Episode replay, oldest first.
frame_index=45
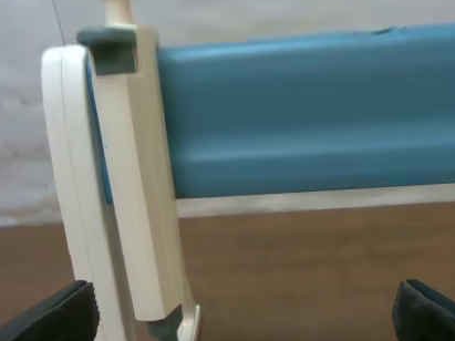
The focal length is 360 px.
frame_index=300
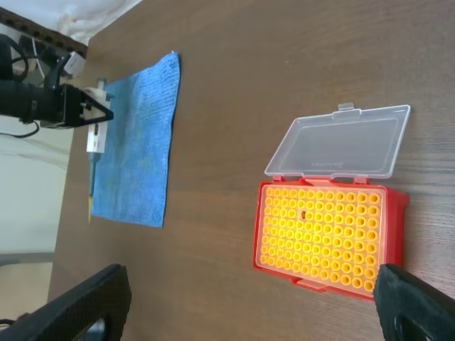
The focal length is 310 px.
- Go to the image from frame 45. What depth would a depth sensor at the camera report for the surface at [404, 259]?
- ~39.1 centimetres
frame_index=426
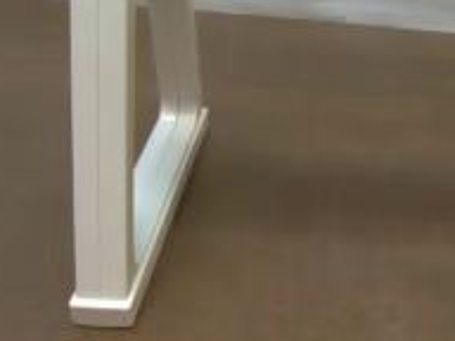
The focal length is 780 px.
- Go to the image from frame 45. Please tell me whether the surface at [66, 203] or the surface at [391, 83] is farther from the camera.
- the surface at [66, 203]
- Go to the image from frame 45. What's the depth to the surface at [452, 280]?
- ~35.7 centimetres
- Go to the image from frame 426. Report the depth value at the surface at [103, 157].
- ~32.2 centimetres
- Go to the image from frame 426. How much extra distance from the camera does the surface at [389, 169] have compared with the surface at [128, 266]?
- ~9.4 centimetres
